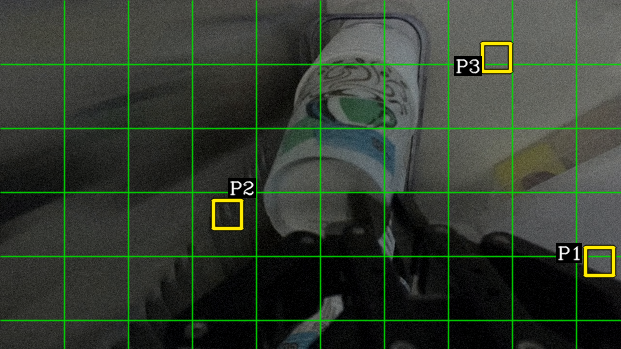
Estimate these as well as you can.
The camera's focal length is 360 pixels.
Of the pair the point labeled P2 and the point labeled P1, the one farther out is the point labeled P1.
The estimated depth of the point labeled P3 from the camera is 371 millimeters.
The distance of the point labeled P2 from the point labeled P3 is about 318 millimeters.
